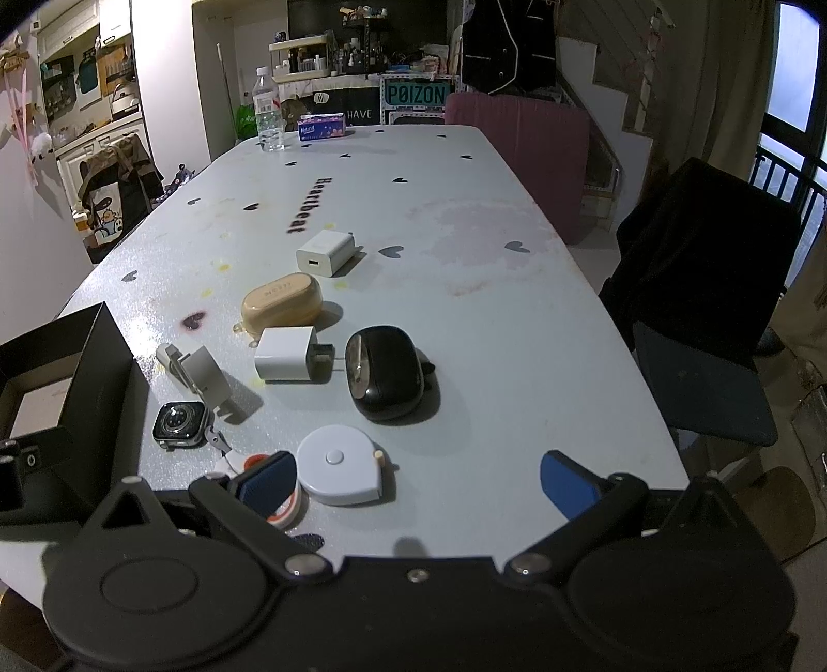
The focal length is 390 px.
**Question:** From which side should air be blown at the matte beige case located at (x=281, y=305) to move it toward the photo's middle, right or left?
**Answer:** left

**Question:** Suppose someone pokes the white cube charger so it slides left in the picture; does it go away from the centre or toward the centre of the frame?
**Answer:** away from the centre

**Question:** Turn the image a quarter turn anticlockwise: which of the white cube charger or the round white tape measure is then nearer the left-hand edge?
**Answer:** the white cube charger

**Question:** With image rows numbered from the top starting at zero, is the row number of the white cube charger smaller than that of the round white tape measure?
**Answer:** yes

